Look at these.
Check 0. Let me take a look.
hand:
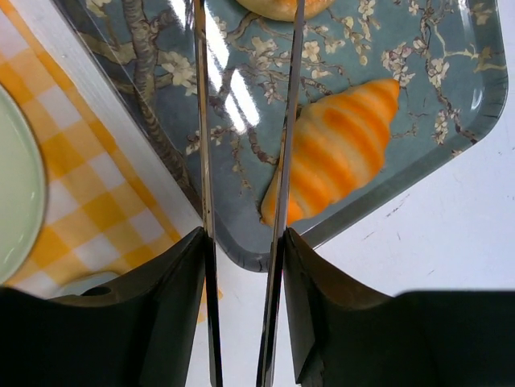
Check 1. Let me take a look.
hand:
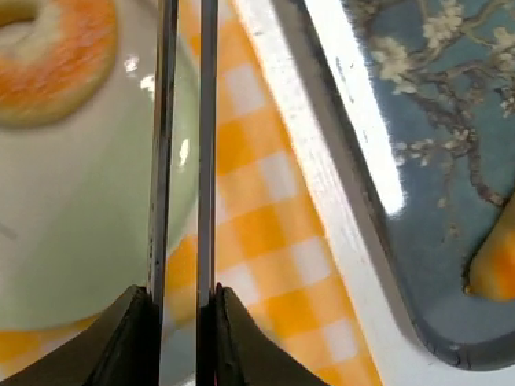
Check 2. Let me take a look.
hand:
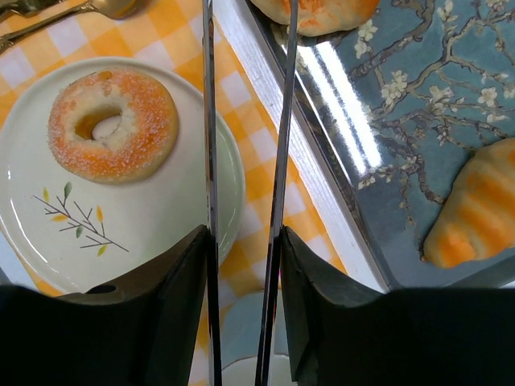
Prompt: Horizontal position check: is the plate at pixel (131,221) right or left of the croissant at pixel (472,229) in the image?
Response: left

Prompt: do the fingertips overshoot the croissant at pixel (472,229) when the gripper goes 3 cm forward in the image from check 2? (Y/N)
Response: N

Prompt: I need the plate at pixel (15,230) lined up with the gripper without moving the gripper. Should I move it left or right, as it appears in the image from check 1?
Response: right

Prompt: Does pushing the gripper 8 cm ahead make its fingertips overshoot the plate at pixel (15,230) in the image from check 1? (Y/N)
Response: N

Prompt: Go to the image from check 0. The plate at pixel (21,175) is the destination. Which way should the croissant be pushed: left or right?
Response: left

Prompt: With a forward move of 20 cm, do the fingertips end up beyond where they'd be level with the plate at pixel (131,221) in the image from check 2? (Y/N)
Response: Y

